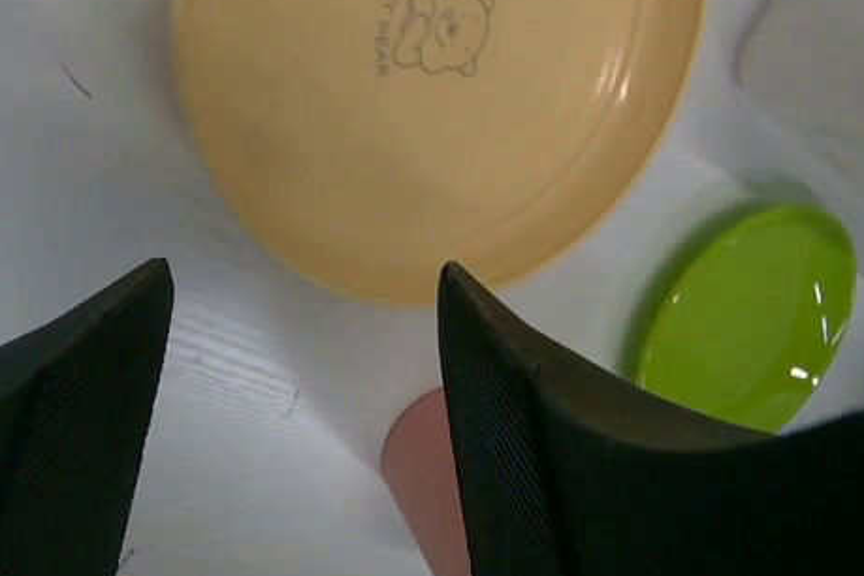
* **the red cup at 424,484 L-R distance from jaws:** Right: 4.3cm
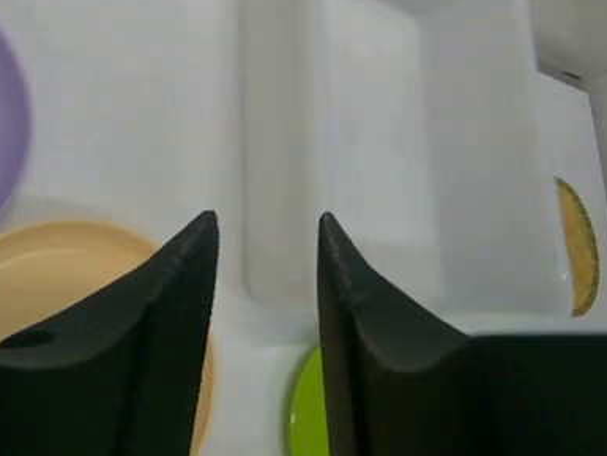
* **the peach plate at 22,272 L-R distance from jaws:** Left: 15.8cm
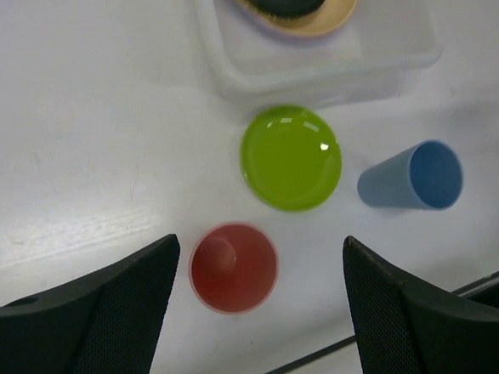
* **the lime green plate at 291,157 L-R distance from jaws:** Right: 3.1cm
